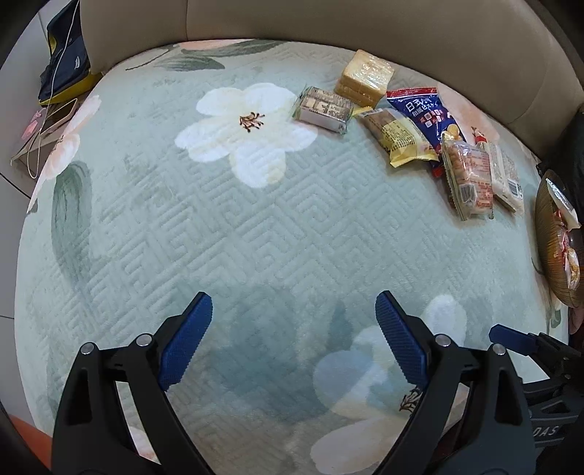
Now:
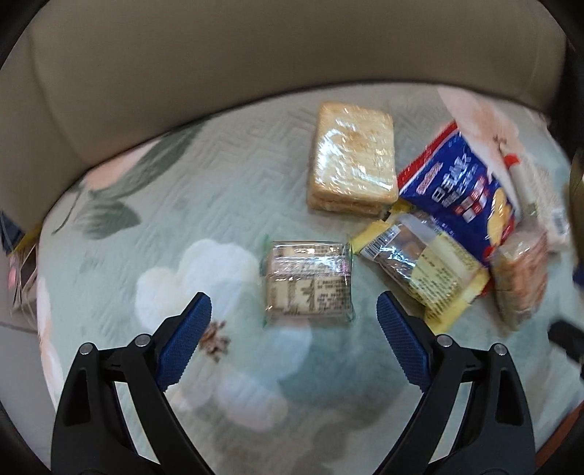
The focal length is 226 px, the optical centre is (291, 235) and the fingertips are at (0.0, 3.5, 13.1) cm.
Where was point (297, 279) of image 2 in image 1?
[321, 101]
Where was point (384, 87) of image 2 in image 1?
[401, 66]
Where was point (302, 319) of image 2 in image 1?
[314, 127]
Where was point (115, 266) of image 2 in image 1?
[191, 84]
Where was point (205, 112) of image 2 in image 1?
[288, 36]
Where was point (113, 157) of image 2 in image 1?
[210, 39]
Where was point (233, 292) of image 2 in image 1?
[277, 105]
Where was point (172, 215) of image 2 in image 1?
[250, 70]
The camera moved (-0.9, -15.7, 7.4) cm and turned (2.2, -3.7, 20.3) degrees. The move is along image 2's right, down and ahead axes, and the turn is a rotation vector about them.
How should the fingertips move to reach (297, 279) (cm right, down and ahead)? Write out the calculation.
In image 1: (321, 101)
Lens distortion: too large to triangulate
Estimated depth: about 12.7 cm
Right of the camera = (x - centre x) * depth / focal length = (297 - 291) * 12.7 / 226 = 0.3 cm
Down from the camera = (y - centre y) * depth / focal length = (279 - 235) * 12.7 / 226 = 2.5 cm
From the fingertips = (right, down, depth) - fingertips = (0.3, 2.5, 12.7) - (0.0, 3.5, 13.1) = (0.3, -1.0, -0.4) cm
Between the fingers? maybe
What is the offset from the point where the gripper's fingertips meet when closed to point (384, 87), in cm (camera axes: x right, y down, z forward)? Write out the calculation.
In image 1: (401, 66)
Lens distortion: too large to triangulate
Estimated depth: about 18.6 cm
Right of the camera: about 9.9 cm
Down from the camera: about -15.7 cm
From the fingertips = (right, down, depth) - fingertips = (9.9, -15.7, 18.6) - (0.0, 3.5, 13.1) = (9.9, -19.2, 5.5) cm
Between the fingers? no
